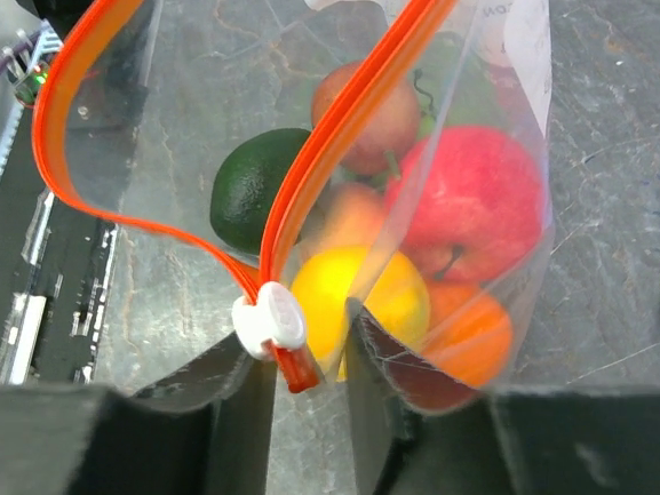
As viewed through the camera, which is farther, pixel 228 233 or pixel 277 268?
pixel 228 233

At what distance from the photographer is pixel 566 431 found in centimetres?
3.3

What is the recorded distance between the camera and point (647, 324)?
306 millimetres

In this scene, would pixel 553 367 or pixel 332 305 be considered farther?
pixel 553 367

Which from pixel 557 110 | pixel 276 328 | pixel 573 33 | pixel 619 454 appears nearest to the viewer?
pixel 619 454

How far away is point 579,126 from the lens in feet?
1.24

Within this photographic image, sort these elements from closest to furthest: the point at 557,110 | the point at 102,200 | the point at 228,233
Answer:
the point at 228,233 → the point at 102,200 → the point at 557,110

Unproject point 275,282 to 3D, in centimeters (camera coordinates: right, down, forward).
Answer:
(-1.4, 0.9, 11.2)

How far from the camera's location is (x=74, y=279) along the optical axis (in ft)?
1.09

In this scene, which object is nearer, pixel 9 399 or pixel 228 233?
pixel 9 399

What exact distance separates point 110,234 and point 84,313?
0.216 feet

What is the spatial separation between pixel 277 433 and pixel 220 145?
23.9 cm

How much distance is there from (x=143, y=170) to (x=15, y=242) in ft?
0.38

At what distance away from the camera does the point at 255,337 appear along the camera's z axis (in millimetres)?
101

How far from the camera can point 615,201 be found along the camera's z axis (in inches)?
13.66

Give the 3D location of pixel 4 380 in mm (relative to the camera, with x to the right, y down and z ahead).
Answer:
(-230, 94, 303)

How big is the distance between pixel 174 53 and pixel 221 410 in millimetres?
454

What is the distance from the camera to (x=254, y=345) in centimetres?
10.0

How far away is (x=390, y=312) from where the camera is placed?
0.605 ft

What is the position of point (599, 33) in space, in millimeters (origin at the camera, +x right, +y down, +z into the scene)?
(252, -200, 424)

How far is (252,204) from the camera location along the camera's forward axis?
8.56 inches

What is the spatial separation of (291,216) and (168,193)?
280 millimetres

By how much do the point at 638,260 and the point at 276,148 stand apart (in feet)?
0.91
